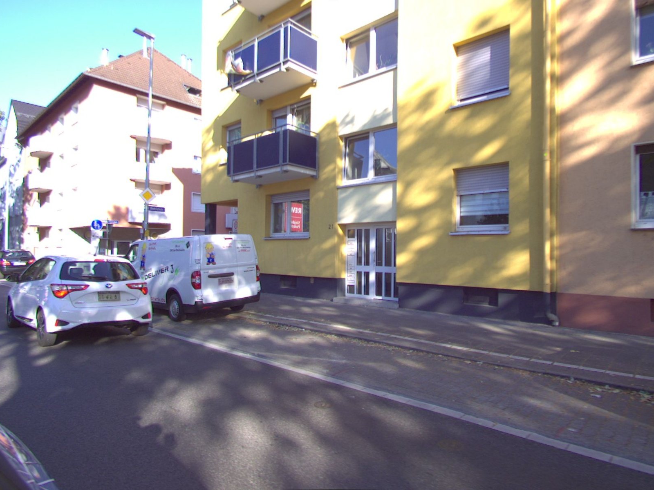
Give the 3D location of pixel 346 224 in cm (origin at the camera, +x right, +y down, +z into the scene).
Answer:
(58, -58, 1177)

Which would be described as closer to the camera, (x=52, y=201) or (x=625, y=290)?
(x=625, y=290)

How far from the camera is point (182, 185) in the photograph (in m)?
29.5

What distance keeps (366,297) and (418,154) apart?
3996 millimetres

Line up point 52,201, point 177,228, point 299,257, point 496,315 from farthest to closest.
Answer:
point 52,201 > point 177,228 > point 299,257 > point 496,315

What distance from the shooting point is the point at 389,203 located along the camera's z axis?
10344 millimetres

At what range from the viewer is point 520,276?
8.07 m

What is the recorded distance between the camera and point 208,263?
8803 mm

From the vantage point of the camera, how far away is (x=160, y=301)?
703 cm

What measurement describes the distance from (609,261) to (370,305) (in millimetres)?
5301

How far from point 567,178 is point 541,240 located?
4.01ft

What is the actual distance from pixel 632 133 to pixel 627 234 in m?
1.72

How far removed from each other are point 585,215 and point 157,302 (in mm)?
7793

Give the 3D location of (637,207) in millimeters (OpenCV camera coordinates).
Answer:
(5383, -636, 6947)

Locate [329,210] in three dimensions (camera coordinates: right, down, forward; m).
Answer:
(0.08, -0.97, 11.64)

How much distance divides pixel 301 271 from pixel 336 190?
265 cm

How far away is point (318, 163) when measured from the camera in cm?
1192

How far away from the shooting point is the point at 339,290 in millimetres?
11656

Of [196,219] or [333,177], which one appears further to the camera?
[196,219]

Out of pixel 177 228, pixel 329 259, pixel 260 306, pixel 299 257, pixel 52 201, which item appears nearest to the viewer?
pixel 260 306

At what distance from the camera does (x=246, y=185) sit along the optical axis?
565 inches

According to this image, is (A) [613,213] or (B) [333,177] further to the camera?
(B) [333,177]

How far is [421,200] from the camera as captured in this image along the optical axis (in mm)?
9631
